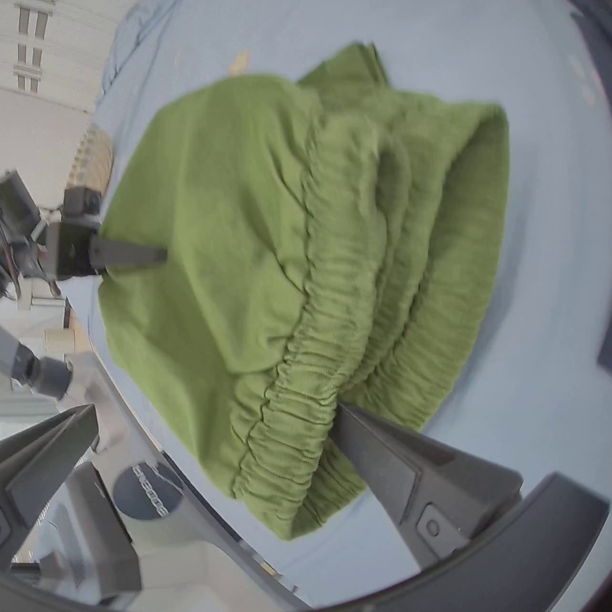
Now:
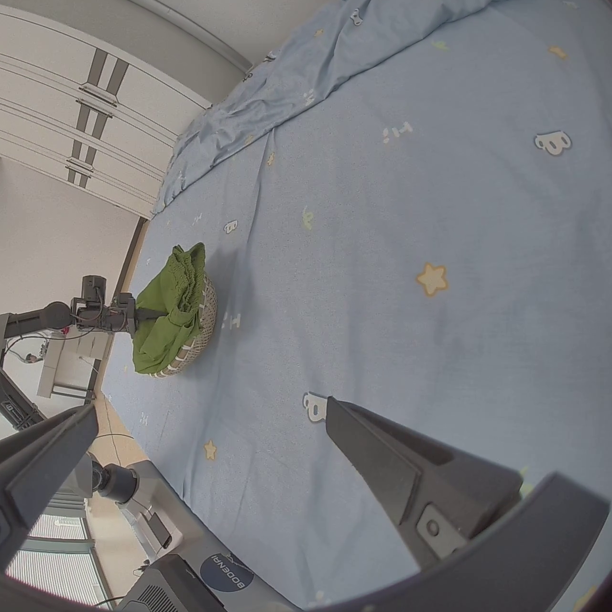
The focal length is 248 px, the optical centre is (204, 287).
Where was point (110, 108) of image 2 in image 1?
[49, 6]
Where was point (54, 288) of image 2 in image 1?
hidden
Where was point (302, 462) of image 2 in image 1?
hidden
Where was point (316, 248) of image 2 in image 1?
[174, 80]
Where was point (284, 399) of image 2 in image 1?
hidden
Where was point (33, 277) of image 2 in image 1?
out of view
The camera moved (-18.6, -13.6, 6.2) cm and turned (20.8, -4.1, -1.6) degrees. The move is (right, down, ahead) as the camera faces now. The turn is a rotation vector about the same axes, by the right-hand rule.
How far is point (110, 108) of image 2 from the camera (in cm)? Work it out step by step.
Same point in image 1: (49, 6)
Lens distortion: too large to triangulate
Depth by eye ≈ 122.0 cm
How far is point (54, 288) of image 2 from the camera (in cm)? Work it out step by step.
Same point in image 1: hidden, so can't triangulate
Depth by eye ≈ 297.5 cm
